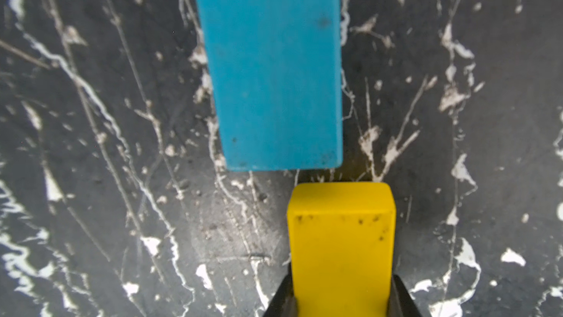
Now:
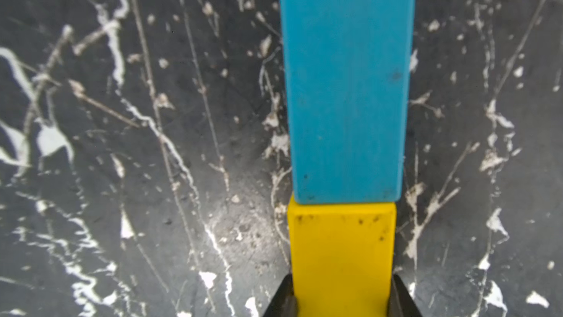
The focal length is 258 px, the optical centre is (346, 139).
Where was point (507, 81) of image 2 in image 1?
[462, 1]
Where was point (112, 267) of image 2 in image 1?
[44, 234]
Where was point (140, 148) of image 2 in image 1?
[54, 93]
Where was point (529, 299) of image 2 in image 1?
[504, 257]
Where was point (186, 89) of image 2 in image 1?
[97, 20]
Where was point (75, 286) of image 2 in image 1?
[5, 258]
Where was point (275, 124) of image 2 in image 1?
[204, 60]
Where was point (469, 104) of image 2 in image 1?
[422, 31]
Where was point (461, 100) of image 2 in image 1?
[412, 25]
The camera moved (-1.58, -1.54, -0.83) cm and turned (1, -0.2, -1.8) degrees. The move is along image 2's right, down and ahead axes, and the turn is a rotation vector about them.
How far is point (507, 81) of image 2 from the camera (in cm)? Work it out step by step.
Match in image 1: (462, 1)
Lens distortion: small, but non-square pixels can throw off triangulation
Estimated depth ≈ 7.6 cm
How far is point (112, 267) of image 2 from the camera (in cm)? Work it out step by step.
Match in image 1: (44, 234)
Lens distortion: small, but non-square pixels can throw off triangulation
Estimated depth ≈ 9.2 cm
